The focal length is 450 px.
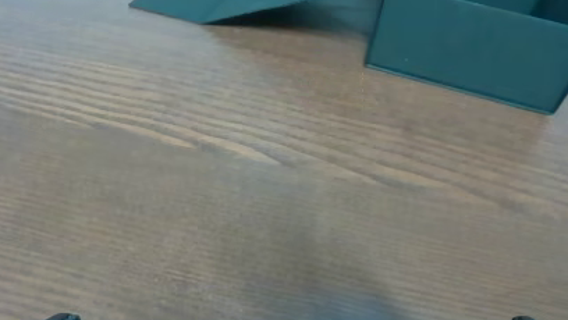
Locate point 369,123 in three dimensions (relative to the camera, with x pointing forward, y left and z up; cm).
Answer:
(36.7, -6.9, 3.0)

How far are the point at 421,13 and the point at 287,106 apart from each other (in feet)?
0.454

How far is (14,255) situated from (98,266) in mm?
46

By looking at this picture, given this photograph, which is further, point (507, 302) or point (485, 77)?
point (485, 77)

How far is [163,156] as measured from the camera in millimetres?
313

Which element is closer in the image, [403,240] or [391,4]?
[403,240]

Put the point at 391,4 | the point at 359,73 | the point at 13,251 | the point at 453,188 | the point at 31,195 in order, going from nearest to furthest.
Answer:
the point at 13,251
the point at 31,195
the point at 453,188
the point at 391,4
the point at 359,73

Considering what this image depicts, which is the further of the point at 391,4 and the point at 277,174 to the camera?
the point at 391,4

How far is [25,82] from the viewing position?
352mm

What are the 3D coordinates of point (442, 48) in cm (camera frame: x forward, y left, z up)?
(39.8, -13.8, 9.8)

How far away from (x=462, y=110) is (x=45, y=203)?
333 millimetres

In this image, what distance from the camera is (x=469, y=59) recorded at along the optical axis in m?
0.397

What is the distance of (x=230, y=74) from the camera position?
39.3cm

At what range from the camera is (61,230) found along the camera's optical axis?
261mm

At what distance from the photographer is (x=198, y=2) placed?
47.7cm

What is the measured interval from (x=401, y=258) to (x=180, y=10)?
33.1 cm

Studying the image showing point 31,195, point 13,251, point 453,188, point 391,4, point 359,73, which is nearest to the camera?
point 13,251

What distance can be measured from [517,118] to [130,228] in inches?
13.17

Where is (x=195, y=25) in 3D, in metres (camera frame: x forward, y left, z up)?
(0.446, 0.086, 0.130)

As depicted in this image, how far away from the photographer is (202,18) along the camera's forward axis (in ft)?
1.490

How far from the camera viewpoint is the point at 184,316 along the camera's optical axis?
0.233 m

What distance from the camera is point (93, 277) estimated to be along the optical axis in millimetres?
243

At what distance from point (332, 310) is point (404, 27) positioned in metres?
0.260
